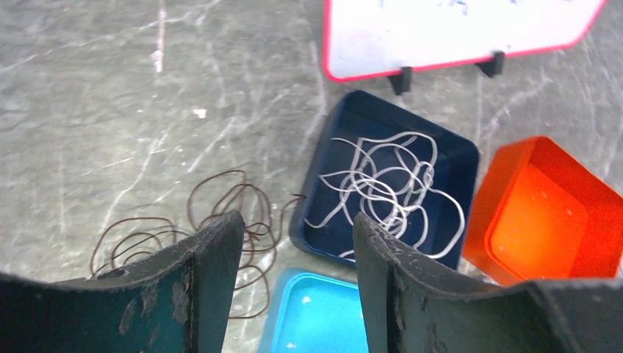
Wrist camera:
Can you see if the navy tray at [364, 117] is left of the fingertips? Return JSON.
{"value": false}
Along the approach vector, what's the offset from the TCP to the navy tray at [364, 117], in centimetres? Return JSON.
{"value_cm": 23.9}
